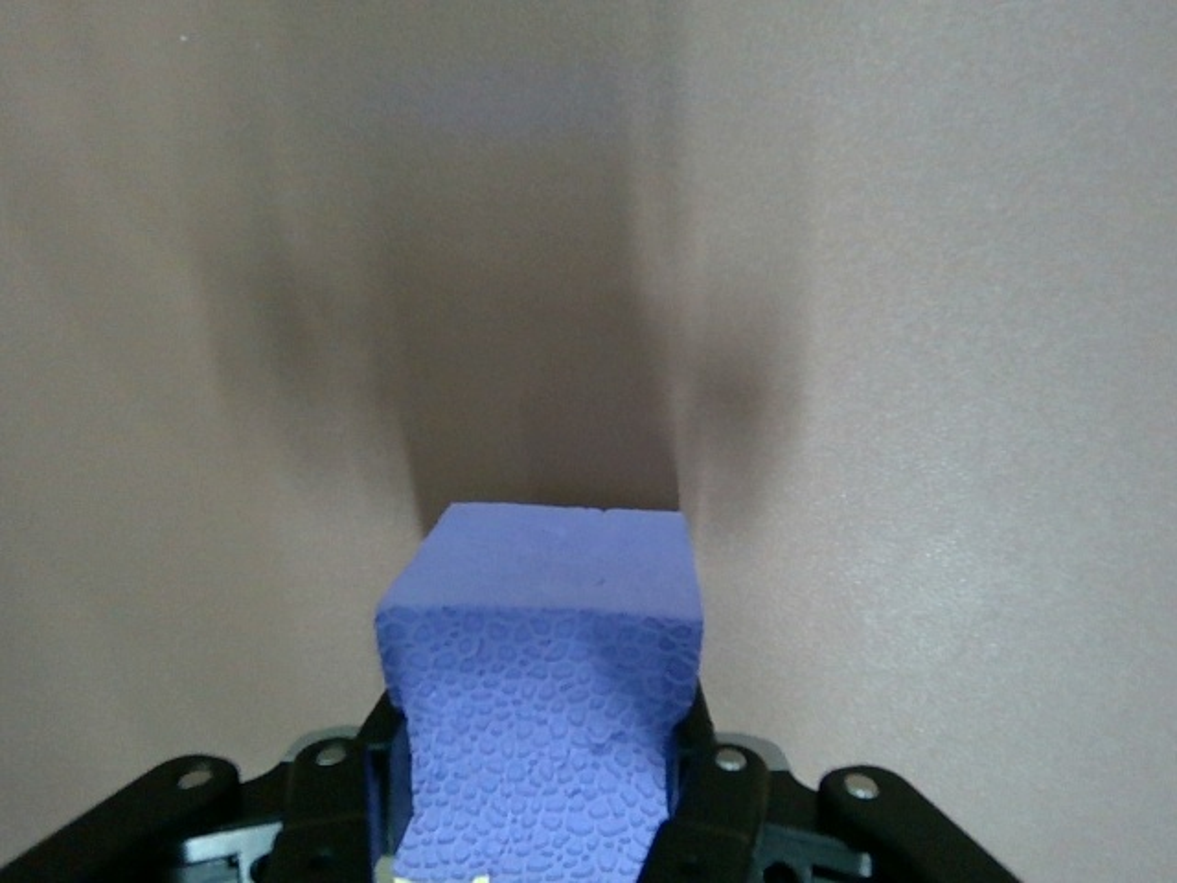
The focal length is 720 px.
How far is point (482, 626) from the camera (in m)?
0.126
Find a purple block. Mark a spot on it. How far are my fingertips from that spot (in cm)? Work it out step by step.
Where the fingertips would meet: pixel (549, 719), depth: about 16.4 cm
Purple block: pixel (541, 626), depth: about 12.6 cm
Forward = object depth - fingertip depth = 12.6 - 16.4 = -3.8 cm
Right of the fingertips: about 0.1 cm
Down from the fingertips: about -3.1 cm
Straight-line distance = sqrt(forward^2 + right^2 + down^2) = sqrt((-3.8)^2 + 0.1^2 + (-3.1)^2) = 4.9 cm
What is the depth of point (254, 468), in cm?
20.1
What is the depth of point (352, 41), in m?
0.162
